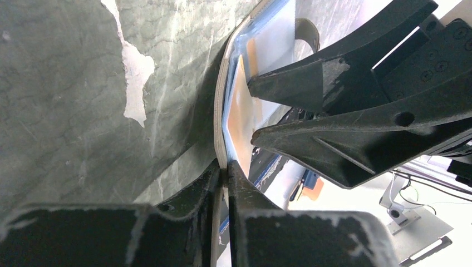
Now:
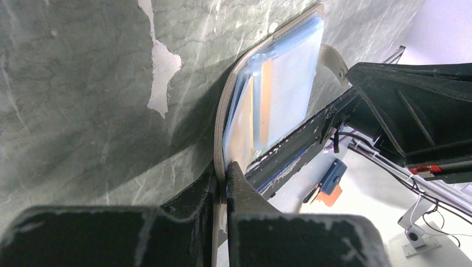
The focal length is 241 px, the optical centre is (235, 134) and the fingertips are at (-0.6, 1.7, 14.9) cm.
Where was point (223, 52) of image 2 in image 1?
[195, 51]
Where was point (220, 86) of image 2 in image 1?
[195, 87]
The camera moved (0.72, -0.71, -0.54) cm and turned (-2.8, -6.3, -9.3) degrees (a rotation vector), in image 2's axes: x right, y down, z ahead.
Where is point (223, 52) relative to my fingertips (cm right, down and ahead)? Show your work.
Match in image 1: (195, 51)
Lens distortion: small
Corrected for the turn = (195, 51) rotated by (2.8, 6.3, 9.3) degrees = (236, 35)
Shift in y = 35 - 52 = -17 px
Pixels from centre = 35 - 134 = -99 px
Depth = (focal length * move down - pixels from centre * move ahead) / shift = (241 * (-0.71) - (-99) * (-0.54)) / (-17) = (-171.11 - 53.46) / (-17) = -224.57 / (-17) = 13.2 cm
Right of the camera = (x - centre x) * depth / focal length = (223 - 235) * 13.2 / 241 = -0.7 cm
Down from the camera = (y - centre y) * depth / focal length = (52 - 134) * 13.2 / 241 = -4.5 cm
Offset = (right, down, depth) - fingertips = (-0.7, -4.5, 13.2) - (-0.6, 1.7, 14.9) = (-0.1, -6.2, -1.7) cm
Between the fingers? no
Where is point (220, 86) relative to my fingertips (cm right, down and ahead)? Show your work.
Match in image 1: (195, 87)
Lens distortion: small
Corrected for the turn = (195, 87) rotated by (2.8, 6.3, 9.3) degrees = (230, 72)
Shift in y = 72 - 86 = -14 px
Pixels from centre = 72 - 134 = -62 px
Depth = (focal length * move down - pixels from centre * move ahead) / shift = (241 * (-0.71) - (-62) * (-0.54)) / (-14) = (-171.11 - 33.48) / (-14) = -204.59 / (-14) = 14.6 cm
Right of the camera = (x - centre x) * depth / focal length = (220 - 235) * 14.6 / 241 = -0.9 cm
Down from the camera = (y - centre y) * depth / focal length = (86 - 134) * 14.6 / 241 = -2.9 cm
Offset = (right, down, depth) - fingertips = (-0.9, -2.9, 14.6) - (-0.6, 1.7, 14.9) = (-0.3, -4.6, -0.3) cm
Between the fingers? no
